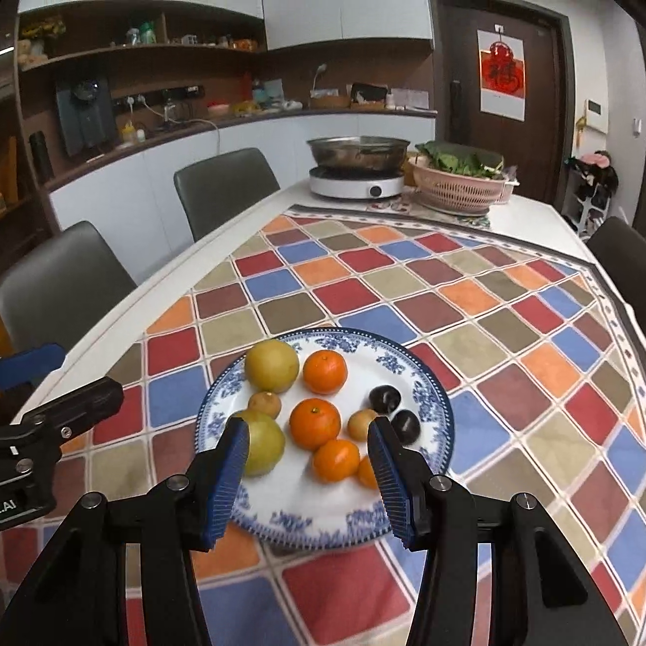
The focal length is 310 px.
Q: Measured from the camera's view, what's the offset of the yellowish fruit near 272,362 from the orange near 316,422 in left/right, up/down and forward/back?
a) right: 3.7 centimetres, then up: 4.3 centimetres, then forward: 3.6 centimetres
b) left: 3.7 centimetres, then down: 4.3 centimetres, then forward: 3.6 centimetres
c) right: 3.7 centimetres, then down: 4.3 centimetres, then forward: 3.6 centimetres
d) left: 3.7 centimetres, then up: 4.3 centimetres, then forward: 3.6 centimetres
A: d)
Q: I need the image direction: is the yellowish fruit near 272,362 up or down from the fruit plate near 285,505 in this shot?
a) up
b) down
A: a)
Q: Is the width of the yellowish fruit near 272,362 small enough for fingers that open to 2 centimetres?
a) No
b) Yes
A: a)
